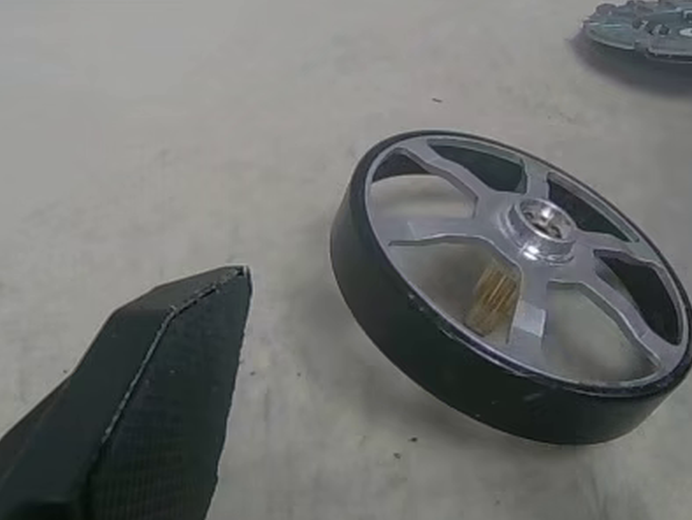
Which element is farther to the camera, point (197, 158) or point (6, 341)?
point (197, 158)

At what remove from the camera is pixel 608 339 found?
0.141 metres

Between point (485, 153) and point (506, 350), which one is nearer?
point (506, 350)

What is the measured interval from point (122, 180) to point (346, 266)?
75mm

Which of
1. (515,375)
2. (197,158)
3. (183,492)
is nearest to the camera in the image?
(183,492)

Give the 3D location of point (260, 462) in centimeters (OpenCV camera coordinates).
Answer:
(-1.4, 3.5, 12.2)

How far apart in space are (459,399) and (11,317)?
0.290ft

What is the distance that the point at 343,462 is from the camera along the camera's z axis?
4.81 inches

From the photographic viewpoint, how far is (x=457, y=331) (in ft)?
0.355

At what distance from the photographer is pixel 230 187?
17.3 centimetres

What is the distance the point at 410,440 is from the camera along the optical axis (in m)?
0.126

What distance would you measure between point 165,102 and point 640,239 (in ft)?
0.432

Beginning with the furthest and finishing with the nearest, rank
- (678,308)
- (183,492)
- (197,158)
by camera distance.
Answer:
(197,158)
(678,308)
(183,492)

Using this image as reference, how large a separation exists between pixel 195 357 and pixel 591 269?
0.085 m

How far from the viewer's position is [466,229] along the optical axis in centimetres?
13.5

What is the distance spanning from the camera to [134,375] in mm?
69

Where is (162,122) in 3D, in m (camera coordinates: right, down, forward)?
(-0.049, -0.037, 0.191)

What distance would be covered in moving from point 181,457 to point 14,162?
0.125m

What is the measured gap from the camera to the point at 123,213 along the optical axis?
0.163 meters

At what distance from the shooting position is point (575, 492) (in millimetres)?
119

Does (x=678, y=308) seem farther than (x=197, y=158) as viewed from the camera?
No

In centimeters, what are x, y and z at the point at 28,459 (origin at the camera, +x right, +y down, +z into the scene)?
(-2.7, 1.7, 6.2)
